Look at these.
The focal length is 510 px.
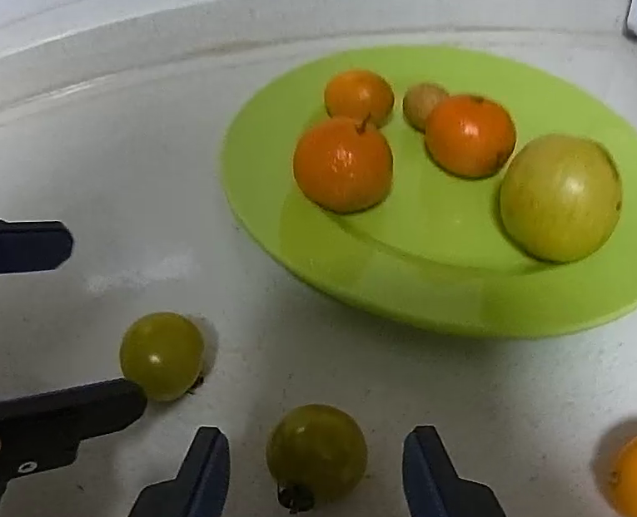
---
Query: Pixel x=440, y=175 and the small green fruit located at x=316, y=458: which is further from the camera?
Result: Pixel x=440, y=175, it's more distant.
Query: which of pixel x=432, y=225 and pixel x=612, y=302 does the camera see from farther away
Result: My answer is pixel x=432, y=225.
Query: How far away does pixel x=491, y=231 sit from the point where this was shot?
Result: The depth is 8 in.
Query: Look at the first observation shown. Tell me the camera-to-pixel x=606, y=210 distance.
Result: Roughly 7 in.
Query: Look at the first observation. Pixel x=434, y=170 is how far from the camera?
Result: About 9 in from the camera.
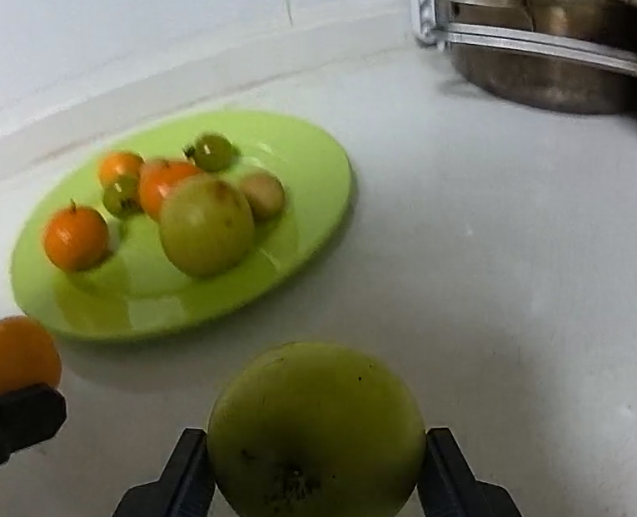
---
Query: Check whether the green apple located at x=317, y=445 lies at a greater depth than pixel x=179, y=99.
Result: no
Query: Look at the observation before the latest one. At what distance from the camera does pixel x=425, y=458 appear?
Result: Estimated at 4 in.
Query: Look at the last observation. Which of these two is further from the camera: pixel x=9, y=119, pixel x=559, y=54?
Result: Farther: pixel x=9, y=119
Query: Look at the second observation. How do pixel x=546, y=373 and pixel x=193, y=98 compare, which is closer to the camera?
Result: It's pixel x=546, y=373.
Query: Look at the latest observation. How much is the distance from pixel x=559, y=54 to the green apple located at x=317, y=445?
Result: They're about 12 in apart.
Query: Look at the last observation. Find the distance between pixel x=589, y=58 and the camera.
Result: It's 11 in away.
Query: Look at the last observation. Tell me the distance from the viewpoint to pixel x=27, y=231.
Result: 12 in from the camera.
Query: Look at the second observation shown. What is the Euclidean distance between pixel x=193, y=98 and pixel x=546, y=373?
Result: It's about 15 in.
